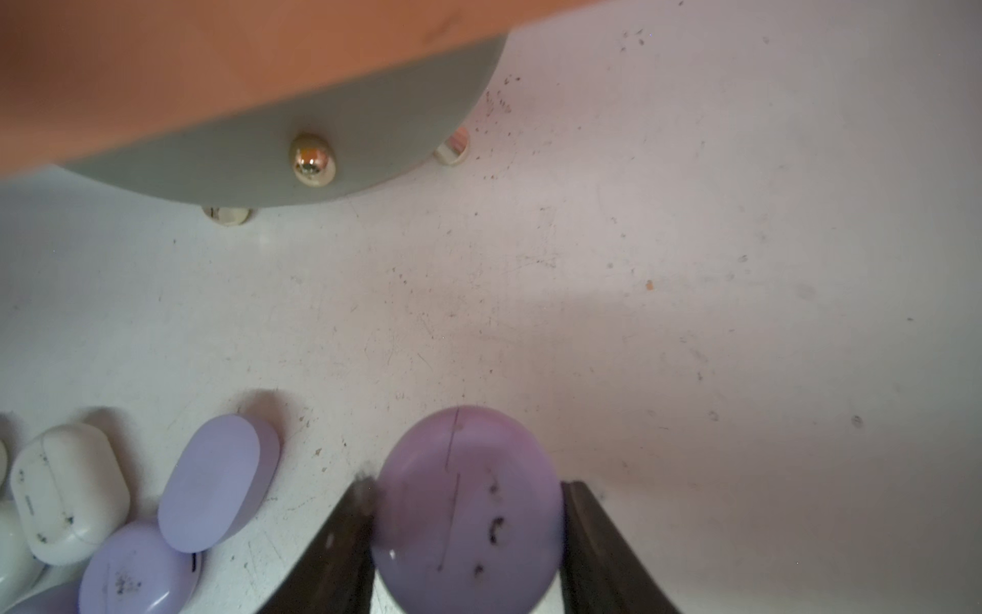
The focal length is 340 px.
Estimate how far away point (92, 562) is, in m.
0.16
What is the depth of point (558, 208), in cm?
23.2
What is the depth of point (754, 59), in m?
0.27
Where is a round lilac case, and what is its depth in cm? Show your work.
Location: (468, 517)
Edges: (377, 510), (563, 510)
Apparent span = 563 - 377 = 186 px
Physical span ~ 4.6 cm
Distance = focal length * physical span / apparent span = 340 * 4.6 / 186 = 8.4 cm
